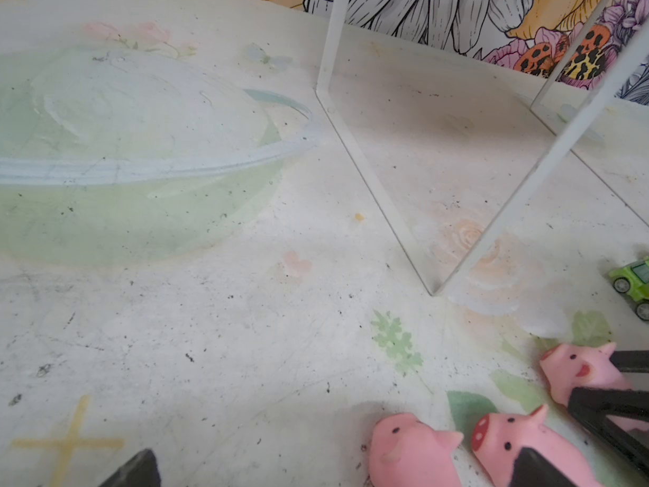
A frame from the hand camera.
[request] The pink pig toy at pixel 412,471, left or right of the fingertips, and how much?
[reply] 2.8 cm to the right
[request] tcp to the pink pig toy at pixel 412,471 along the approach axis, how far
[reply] ~2.2 cm
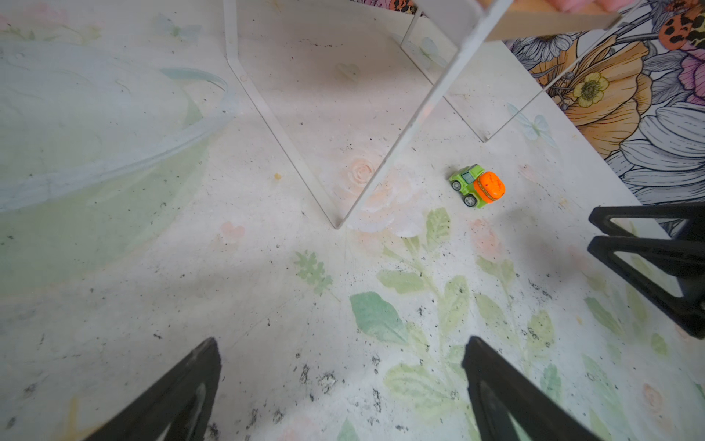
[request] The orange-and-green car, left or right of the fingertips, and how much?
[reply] 15.0 cm to the right
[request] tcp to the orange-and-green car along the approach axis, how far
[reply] ~19.0 cm
